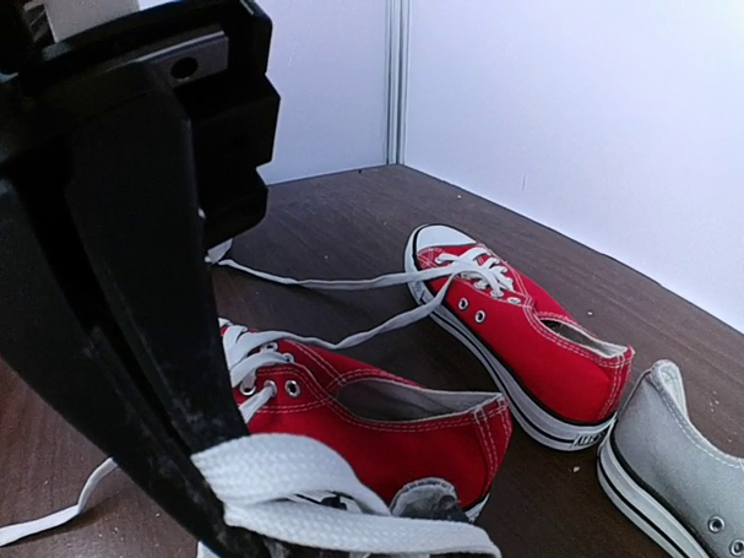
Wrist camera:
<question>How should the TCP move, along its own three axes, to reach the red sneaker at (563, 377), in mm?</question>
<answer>Measured from the fingertips in the end effector's frame, the red sneaker at (563, 377) lies 98 millimeters to the right, 41 millimeters down and 113 millimeters forward.</answer>
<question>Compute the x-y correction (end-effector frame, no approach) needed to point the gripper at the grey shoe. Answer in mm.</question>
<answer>Approximately 147 millimeters to the right and 59 millimeters down.</answer>
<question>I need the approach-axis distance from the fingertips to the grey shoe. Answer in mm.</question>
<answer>Roughly 28 millimeters.</answer>
